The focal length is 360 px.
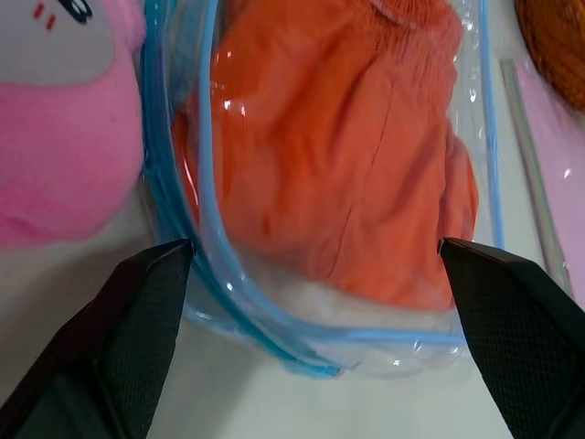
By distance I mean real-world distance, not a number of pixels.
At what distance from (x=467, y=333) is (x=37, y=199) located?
0.337 feet

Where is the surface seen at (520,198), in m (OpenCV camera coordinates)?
(0.188, -0.017, 0.290)

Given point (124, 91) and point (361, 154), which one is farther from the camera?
point (361, 154)

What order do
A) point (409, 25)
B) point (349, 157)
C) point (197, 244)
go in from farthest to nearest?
point (409, 25)
point (349, 157)
point (197, 244)

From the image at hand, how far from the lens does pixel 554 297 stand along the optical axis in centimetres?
6.6

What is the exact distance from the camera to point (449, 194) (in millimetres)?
189

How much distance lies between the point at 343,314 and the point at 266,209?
56 millimetres

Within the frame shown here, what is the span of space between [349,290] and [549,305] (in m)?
0.084

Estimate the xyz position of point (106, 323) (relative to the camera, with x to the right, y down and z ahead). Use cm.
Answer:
(-3.0, 1.7, 6.0)

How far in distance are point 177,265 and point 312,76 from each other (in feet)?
0.286

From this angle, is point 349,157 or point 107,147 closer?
point 107,147

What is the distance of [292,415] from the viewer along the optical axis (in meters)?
0.130

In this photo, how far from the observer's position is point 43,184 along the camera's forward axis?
0.237ft

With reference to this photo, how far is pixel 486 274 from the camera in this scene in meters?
0.081

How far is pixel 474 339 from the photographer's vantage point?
86 millimetres

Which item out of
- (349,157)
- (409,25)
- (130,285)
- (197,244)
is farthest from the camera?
(409,25)

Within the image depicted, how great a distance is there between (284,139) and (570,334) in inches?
3.55

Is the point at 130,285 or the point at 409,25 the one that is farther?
the point at 409,25

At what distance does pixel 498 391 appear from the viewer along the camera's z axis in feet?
0.250

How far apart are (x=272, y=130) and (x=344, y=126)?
0.105ft

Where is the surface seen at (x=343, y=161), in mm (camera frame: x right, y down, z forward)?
(21, -22, 136)

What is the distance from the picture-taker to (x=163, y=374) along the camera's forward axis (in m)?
0.079

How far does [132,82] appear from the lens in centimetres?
8.7
